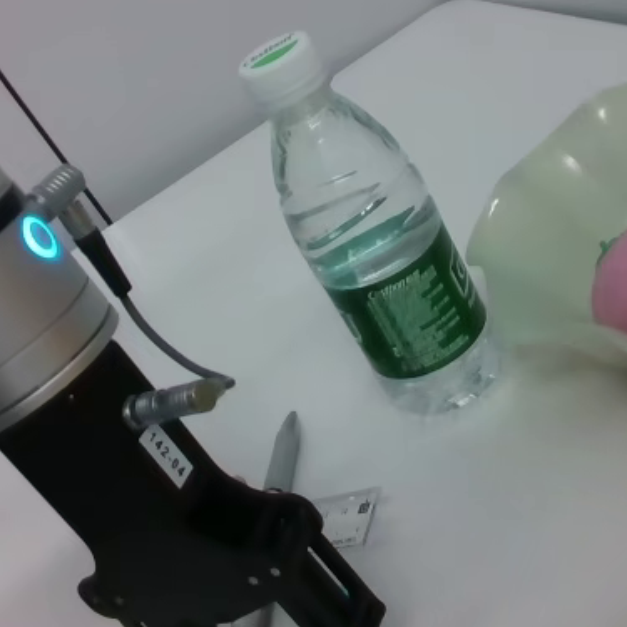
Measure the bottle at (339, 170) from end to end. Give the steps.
True size ≈ 17.9 cm
Edge pixels: (272, 40), (460, 406)
Size in the image = √((460 - 272)² + (406 - 40)²) = 411 px
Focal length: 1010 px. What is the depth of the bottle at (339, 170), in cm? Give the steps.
Distance = focal length · true size / size in the image = 1010 · 17.9 / 411 = 44.0 cm
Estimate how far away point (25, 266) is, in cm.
28.9
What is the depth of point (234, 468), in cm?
49.8
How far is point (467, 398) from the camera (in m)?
0.456
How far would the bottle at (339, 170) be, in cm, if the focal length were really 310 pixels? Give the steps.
Distance = focal length · true size / size in the image = 310 · 17.9 / 411 = 13.5 cm
